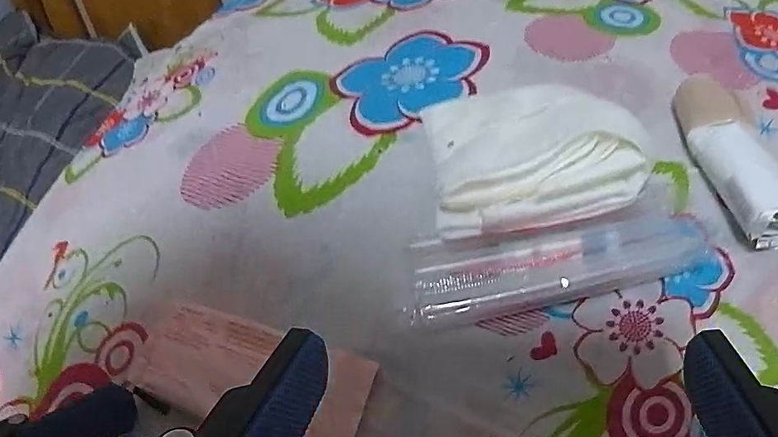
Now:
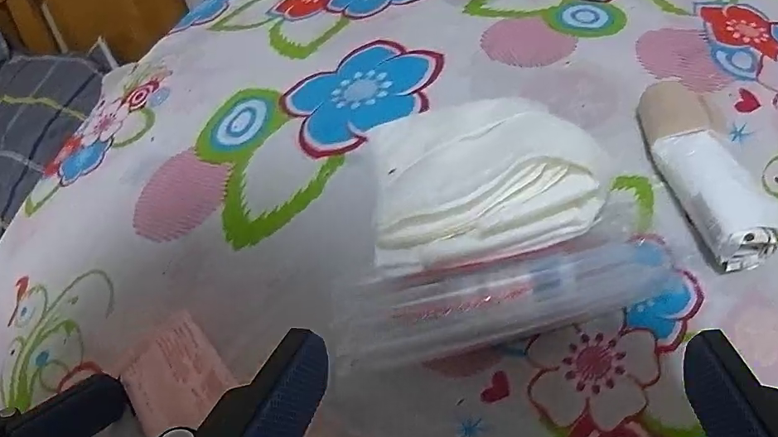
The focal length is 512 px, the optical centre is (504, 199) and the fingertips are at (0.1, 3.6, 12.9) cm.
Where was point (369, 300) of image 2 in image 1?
[427, 261]
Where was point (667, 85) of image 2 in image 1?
[700, 81]
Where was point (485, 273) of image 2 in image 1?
[538, 238]
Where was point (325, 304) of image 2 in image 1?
[379, 266]
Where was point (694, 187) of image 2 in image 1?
[727, 171]
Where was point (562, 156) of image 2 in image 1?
[614, 132]
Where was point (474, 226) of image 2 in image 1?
[532, 192]
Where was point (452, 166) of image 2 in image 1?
[509, 139]
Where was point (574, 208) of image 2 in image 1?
[622, 181]
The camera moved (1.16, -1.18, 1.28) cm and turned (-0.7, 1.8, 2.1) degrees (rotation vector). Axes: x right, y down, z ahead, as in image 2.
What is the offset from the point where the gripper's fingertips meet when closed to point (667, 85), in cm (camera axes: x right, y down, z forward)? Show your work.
In image 1: (700, 81)
Lens distortion: too large to triangulate
Depth by eye ≈ 21.2 cm
Right of the camera ≈ 7.1 cm
Down from the camera ≈ -5.0 cm
Offset = (right, down, depth) - fingertips = (7.1, -5.0, 21.2) - (0.1, 3.6, 12.9) = (7.0, -8.6, 8.3) cm
Between the fingers? no
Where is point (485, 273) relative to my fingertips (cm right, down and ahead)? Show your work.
In image 1: (538, 238)
Lens distortion: small
With the camera's turn undone = (538, 238) rotated by (0.7, -1.8, -2.1) degrees = (523, 231)
Shift in y = 231 - 273 = -42 px
Pixels from centre = 231 - 199 = 32 px
Depth = (focal length · move down - pixels from centre · move ahead) / shift = (512 · (-1.18) - 32 · 1.28) / (-42) = (-604.16 - 40.96) / (-42) = -645.12 / (-42) = 15.4 cm
Right of the camera = (x - centre x) · depth / focal length = (485 - 504) · 15.4 / 512 = -0.6 cm
Down from the camera = (y - centre y) · depth / focal length = (273 - 199) · 15.4 / 512 = 2.2 cm
Offset = (right, down, depth) - fingertips = (-0.6, 2.2, 15.4) - (0.1, 3.6, 12.9) = (-0.7, -1.4, 2.5) cm
Between the fingers? no
